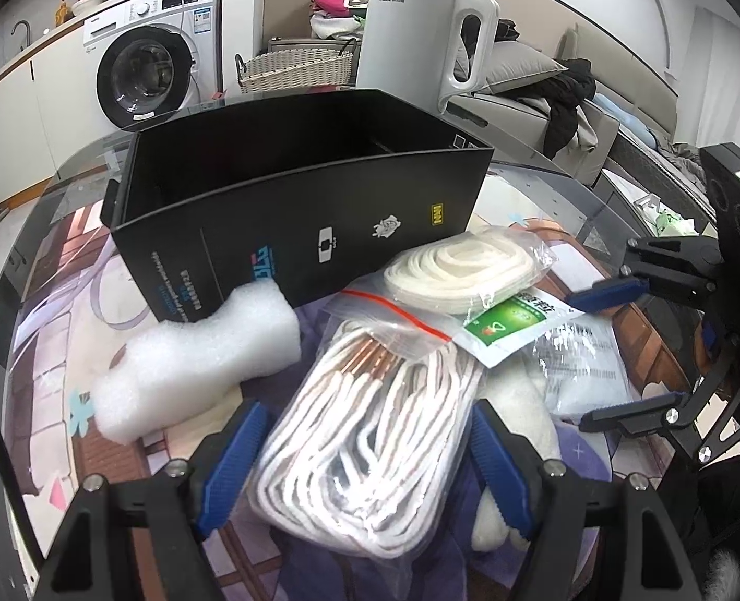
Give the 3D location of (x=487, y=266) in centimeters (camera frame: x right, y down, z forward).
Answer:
(5.2, -1.5, 13.6)

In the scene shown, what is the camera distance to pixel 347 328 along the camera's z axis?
0.125 meters

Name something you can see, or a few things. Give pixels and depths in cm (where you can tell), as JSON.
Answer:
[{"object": "cord bag", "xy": [369, 441]}, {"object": "open black box", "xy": [296, 216], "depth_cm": 11.9}, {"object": "foam block", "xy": [197, 362], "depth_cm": 9.8}, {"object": "white kettle", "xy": [421, 34]}, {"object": "green sachet", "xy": [515, 321], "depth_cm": 12.1}, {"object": "white plush", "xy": [515, 415], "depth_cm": 10.6}]

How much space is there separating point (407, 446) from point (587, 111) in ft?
6.531

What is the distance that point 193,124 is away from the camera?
155mm

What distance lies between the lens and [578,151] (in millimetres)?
1326

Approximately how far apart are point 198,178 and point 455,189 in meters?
0.162

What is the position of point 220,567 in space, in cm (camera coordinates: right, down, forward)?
(-5.5, 9.6, 7.6)

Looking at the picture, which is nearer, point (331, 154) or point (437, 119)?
point (437, 119)

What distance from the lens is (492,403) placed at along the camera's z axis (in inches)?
4.36

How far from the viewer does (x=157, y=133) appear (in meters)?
0.145

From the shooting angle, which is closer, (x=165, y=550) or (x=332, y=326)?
(x=165, y=550)

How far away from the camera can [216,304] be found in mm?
124

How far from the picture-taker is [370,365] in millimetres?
112

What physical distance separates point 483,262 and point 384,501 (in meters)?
0.107

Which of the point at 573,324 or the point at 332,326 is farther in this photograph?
the point at 573,324

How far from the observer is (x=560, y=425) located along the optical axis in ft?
0.424

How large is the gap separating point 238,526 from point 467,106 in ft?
4.628
